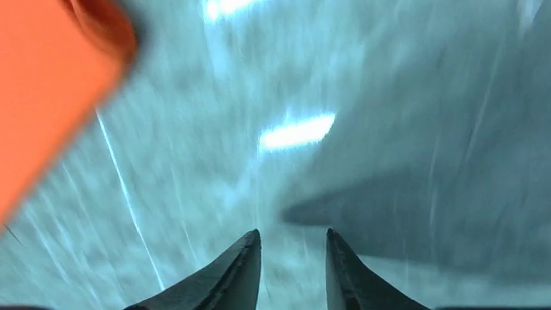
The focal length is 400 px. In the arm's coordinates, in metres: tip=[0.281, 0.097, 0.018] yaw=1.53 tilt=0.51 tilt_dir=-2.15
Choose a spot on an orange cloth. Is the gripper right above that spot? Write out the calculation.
Orange cloth: at (55, 40)
Spot straight below the gripper: (300, 229)
Gap right in the picture: about -0.105 m
Gap up in the picture: about 0.061 m
Picture right, in the arm's axes = (cos(yaw), sin(yaw)) = (cos(1.53), sin(1.53)) = (0.041, 0.999)
Picture up, in the arm's axes = (-sin(yaw), cos(yaw)) = (-0.999, 0.041)
Move = gap right * picture right + gap up * picture up = -0.105 * (0.041, 0.999) + 0.061 * (-0.999, 0.041) = (-0.065, -0.102) m
New position = tip + move = (0.281, 0.097) + (-0.065, -0.102) = (0.216, -0.005) m
Length of the move = sqrt((-0.065)^2 + (-0.102)^2) = 0.121 m
Lined up (within 0.02 m)? 0.121 >= 0.02, so no
